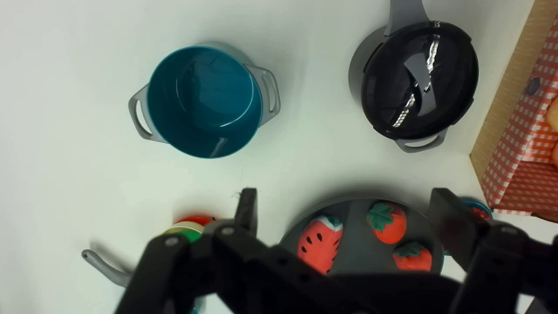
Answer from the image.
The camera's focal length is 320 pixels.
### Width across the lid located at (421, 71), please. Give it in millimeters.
It measures about 111mm.

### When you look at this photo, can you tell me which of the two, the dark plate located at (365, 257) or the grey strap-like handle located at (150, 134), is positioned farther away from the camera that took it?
The dark plate is the more distant one.

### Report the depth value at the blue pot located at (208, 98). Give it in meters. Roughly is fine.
Roughly 0.39m from the viewpoint.

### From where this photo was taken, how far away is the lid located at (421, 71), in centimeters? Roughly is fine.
29cm.

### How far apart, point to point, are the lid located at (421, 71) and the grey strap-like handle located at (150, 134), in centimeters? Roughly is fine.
I'd say 27cm.

